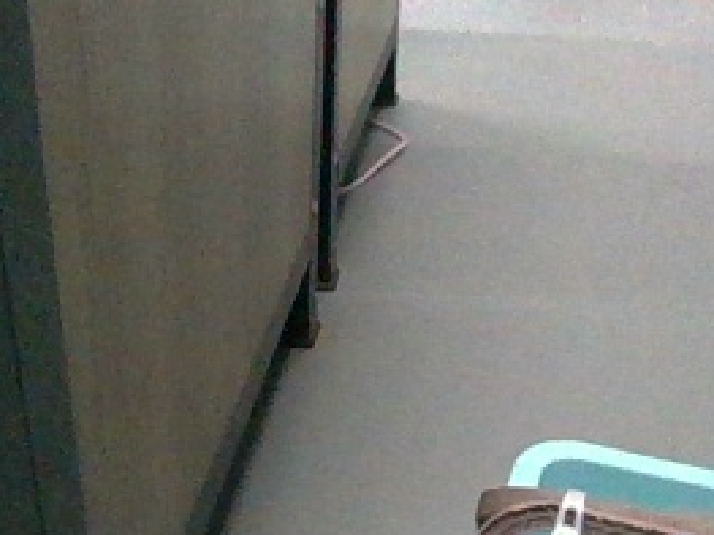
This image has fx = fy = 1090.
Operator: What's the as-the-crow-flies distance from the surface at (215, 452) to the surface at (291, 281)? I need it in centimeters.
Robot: Just about 27.4 centimeters.
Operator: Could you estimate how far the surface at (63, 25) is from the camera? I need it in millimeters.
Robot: I'd estimate 414 millimeters.
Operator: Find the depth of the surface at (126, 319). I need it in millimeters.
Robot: Estimated at 518 millimeters.
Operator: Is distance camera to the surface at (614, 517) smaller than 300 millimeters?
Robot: nope
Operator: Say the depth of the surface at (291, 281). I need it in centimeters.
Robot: About 100.4 centimeters.
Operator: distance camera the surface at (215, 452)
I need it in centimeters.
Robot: It's about 76.0 centimeters away.
